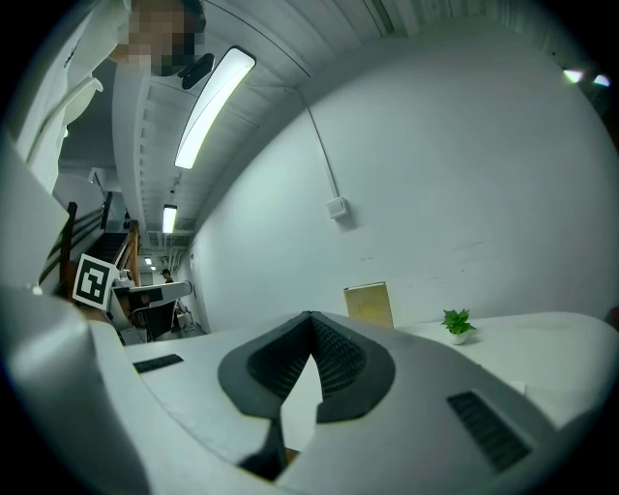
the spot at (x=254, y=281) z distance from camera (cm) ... 120.3
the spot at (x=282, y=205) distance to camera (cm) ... 98.5
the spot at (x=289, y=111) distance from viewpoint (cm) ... 98.1
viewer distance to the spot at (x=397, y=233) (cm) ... 56.1
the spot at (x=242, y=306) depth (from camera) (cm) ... 137.8
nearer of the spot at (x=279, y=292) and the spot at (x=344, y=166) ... spot at (x=344, y=166)
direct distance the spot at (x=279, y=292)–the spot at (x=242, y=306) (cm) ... 69.8
